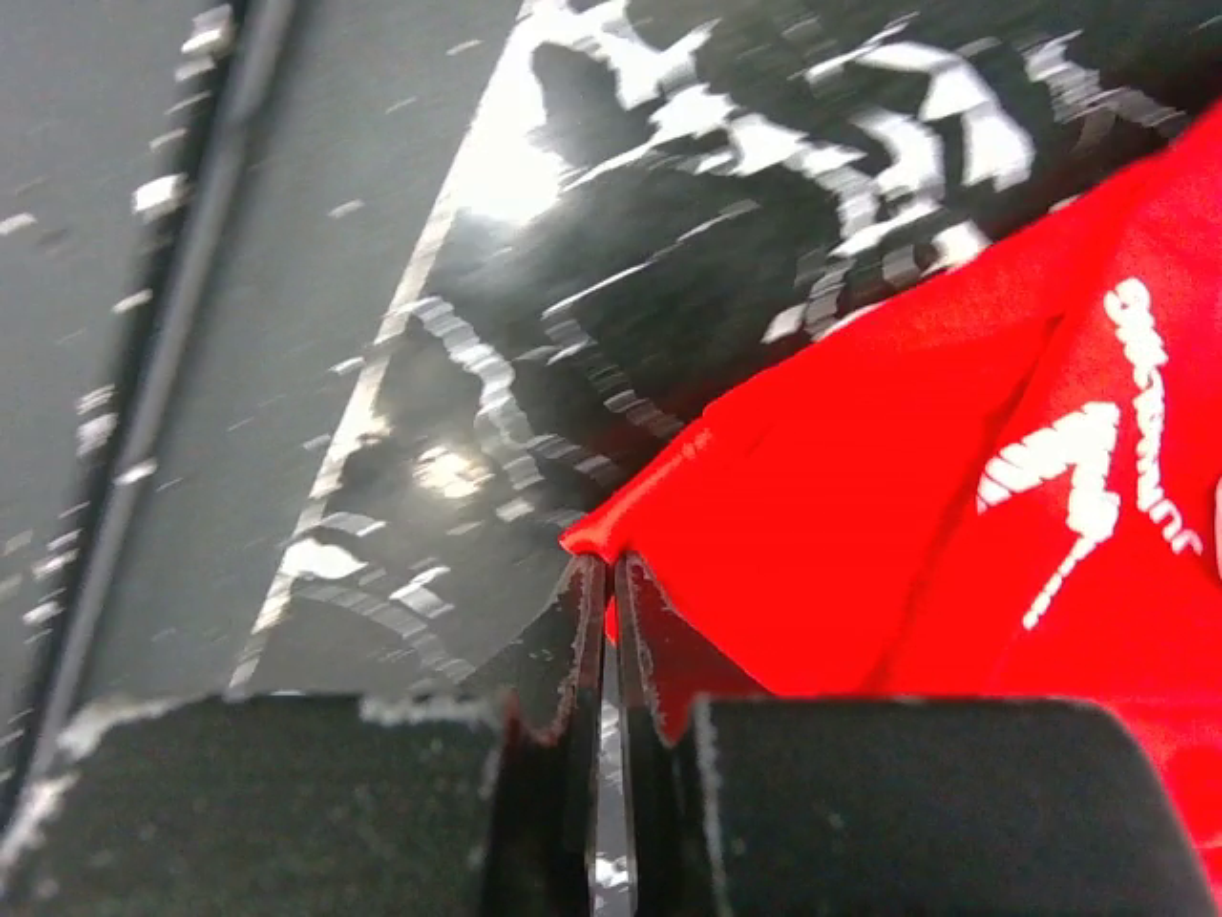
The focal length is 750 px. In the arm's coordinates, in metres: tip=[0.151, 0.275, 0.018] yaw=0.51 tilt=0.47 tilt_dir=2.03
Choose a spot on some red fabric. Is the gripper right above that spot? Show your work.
Red fabric: at (863, 520)
Spot straight below the gripper: (608, 537)
Error right in the image ≈ 0.049 m
Error up in the image ≈ 0.010 m
Image right, in the arm's axes = (cos(yaw), sin(yaw)) = (cos(0.51), sin(0.51)) = (0.873, 0.488)
Image up, in the arm's axes = (-sin(yaw), cos(yaw)) = (-0.488, 0.873)
Move = error right · image right + error up · image up = 0.049 · (0.873, 0.488) + 0.010 · (-0.488, 0.873) = (0.038, 0.033) m
Goal = tip + move = (0.151, 0.275) + (0.038, 0.033) = (0.189, 0.308) m
Length of the move = √(0.038² + 0.033²) = 0.050 m
Lined up (within 0.02 m)? 0.050 ≥ 0.02, so no
